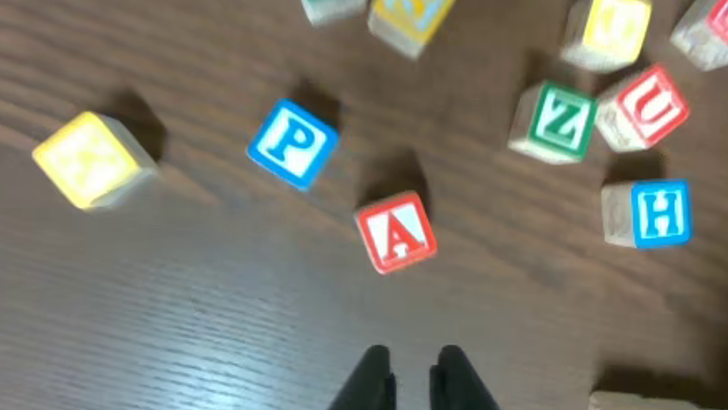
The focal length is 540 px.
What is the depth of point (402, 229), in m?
0.245
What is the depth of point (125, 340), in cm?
25.6
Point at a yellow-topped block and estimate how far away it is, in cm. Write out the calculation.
Position in the image: (92, 159)
Edges: (66, 126), (119, 193)
Apparent size = sqrt((119 - 66)**2 + (193 - 126)**2) = 85 px
Actual size ~ 3.4 cm
Depth = focal length * actual size / apparent size = 540 * 3.4 / 85 = 21.6 cm
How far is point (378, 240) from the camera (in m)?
0.243
